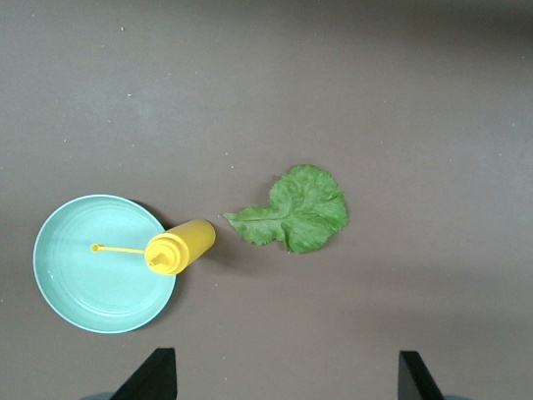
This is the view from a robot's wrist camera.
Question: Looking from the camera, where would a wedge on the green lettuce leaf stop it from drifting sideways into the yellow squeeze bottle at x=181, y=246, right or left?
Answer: Left.

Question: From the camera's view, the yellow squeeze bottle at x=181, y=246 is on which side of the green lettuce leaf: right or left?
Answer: Left.

